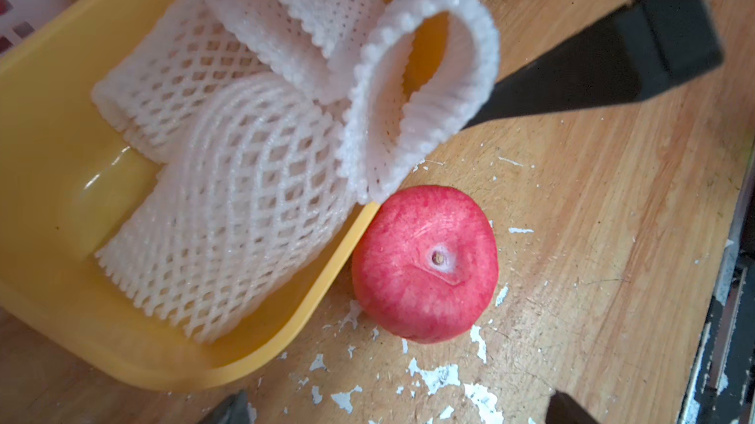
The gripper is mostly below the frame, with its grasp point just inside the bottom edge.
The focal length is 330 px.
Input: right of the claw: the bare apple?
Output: Yes.
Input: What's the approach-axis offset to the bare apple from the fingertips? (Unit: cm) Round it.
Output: 6 centimeters.
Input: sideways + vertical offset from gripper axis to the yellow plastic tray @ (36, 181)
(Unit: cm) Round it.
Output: Left 18 centimeters; up 3 centimeters.
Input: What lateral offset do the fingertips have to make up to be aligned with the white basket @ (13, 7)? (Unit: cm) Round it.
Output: Left 16 centimeters.
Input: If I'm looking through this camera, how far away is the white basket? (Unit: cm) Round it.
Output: 13 centimeters.
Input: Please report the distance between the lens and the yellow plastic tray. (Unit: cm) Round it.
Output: 16 centimeters.
